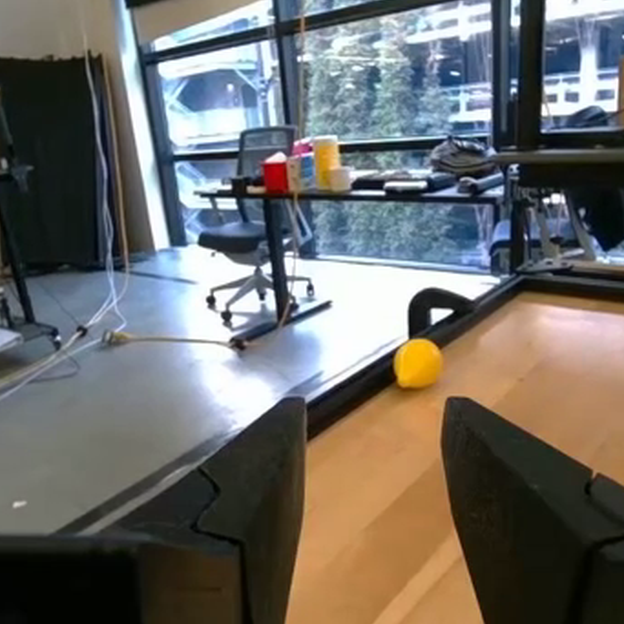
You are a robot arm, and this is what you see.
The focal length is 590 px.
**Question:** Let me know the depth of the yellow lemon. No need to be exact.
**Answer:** about 0.52 m

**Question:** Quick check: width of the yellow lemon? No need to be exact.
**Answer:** about 0.04 m

